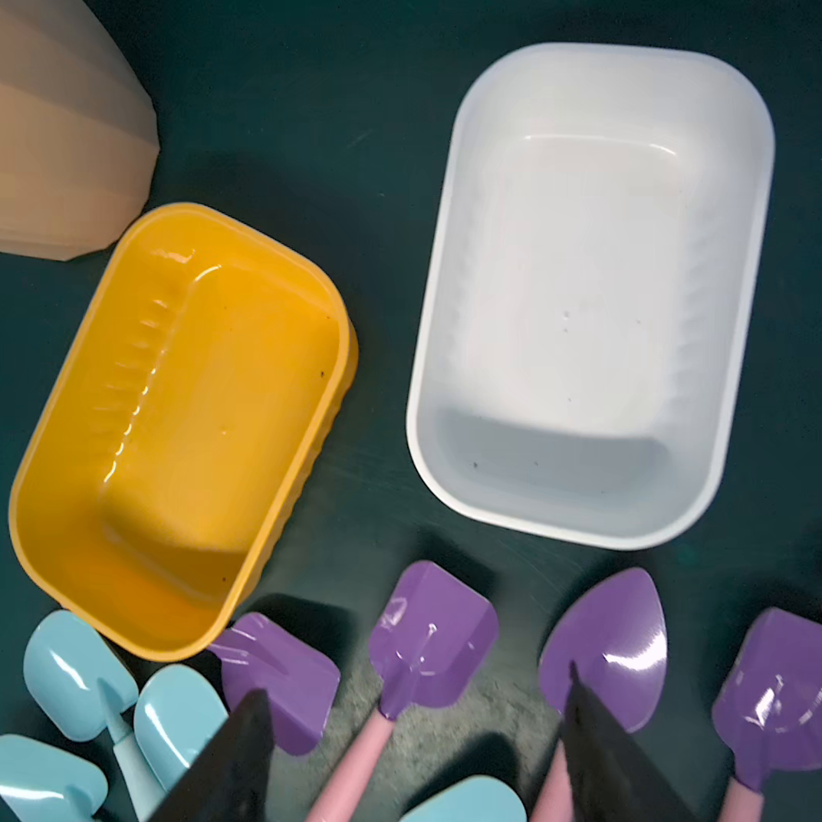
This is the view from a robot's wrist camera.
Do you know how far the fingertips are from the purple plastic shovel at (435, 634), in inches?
It measures 9.9 inches.
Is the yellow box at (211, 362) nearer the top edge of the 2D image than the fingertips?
Yes.
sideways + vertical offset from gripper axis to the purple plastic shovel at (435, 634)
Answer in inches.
Go 0.6 inches right and 6.7 inches down.
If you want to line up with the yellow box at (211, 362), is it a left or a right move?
Going by the photo, left.
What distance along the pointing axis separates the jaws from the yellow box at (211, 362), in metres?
That'd be 0.291 metres.
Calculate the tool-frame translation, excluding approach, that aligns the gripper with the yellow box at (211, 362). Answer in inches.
It's 5.7 inches left and 1.3 inches down in the gripper's frame.
